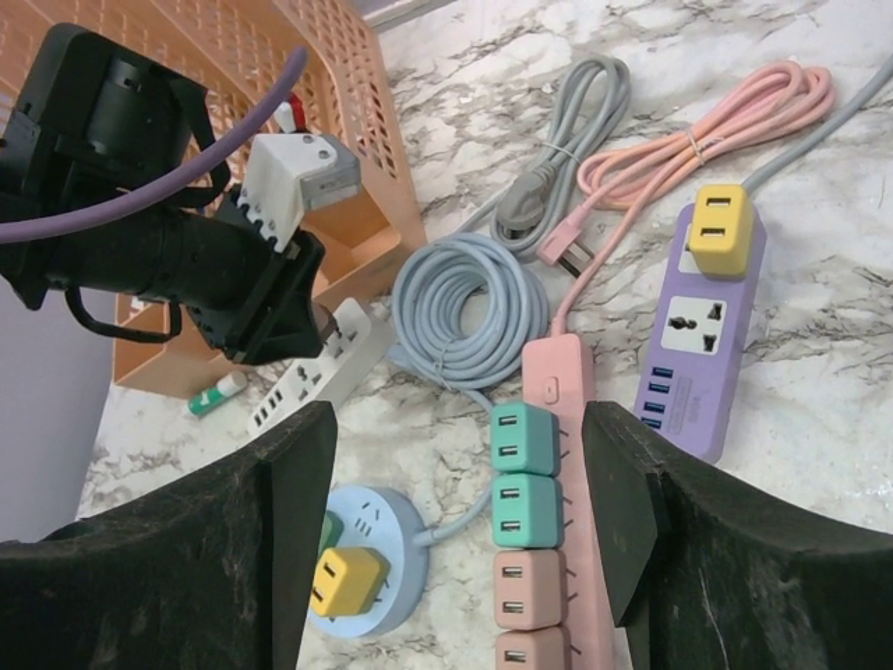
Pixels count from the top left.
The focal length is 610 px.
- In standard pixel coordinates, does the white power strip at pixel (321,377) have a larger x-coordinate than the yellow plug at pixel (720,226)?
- no
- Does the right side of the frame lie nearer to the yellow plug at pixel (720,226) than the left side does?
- yes
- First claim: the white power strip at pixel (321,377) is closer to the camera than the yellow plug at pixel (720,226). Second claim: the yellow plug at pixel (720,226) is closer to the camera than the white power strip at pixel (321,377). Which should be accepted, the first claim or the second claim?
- the second claim
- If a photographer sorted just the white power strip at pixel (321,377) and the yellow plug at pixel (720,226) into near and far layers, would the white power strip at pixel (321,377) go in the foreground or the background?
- the background
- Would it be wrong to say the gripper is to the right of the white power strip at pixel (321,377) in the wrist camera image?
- no
